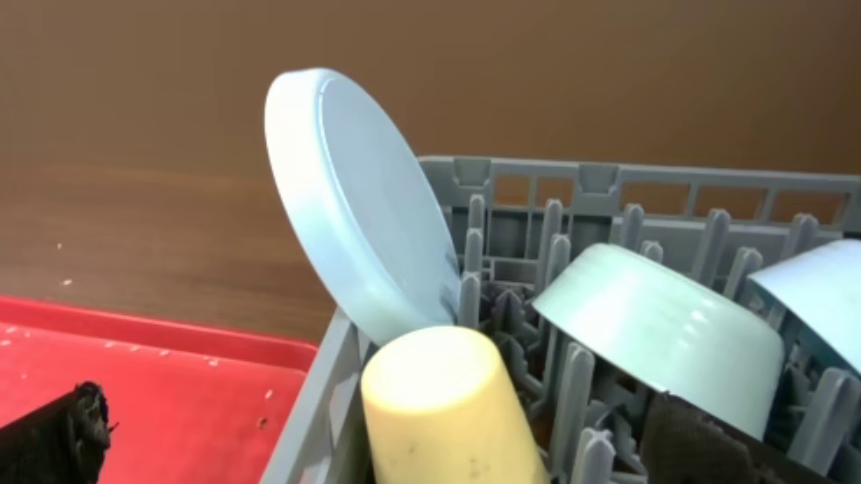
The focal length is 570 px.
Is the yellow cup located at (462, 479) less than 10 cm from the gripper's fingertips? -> no
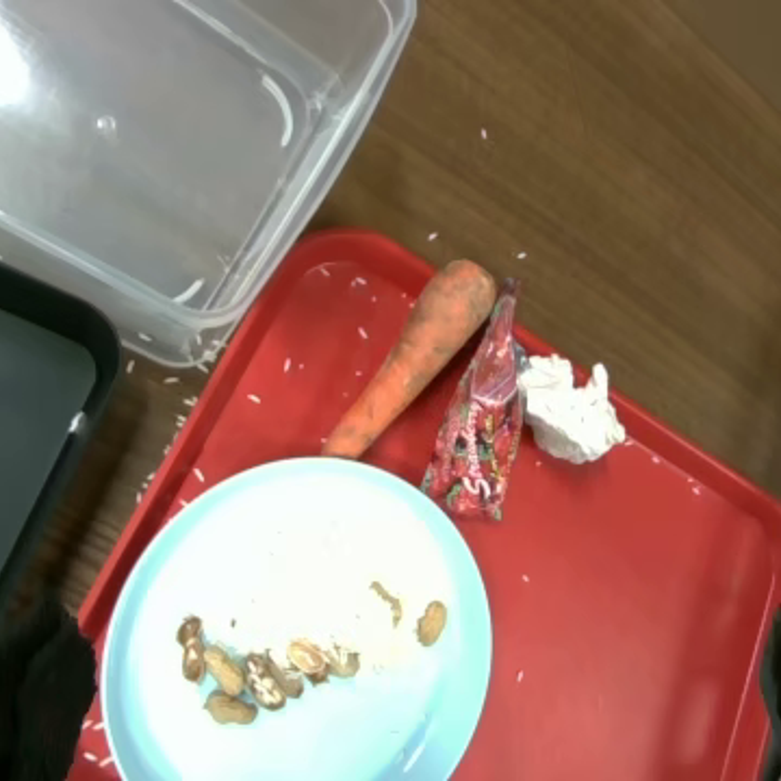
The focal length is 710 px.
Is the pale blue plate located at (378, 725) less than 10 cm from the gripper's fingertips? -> no
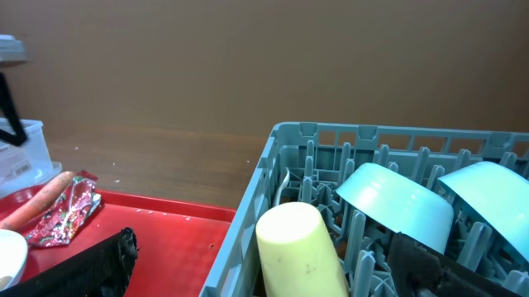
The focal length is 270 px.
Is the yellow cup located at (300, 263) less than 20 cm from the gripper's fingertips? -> yes
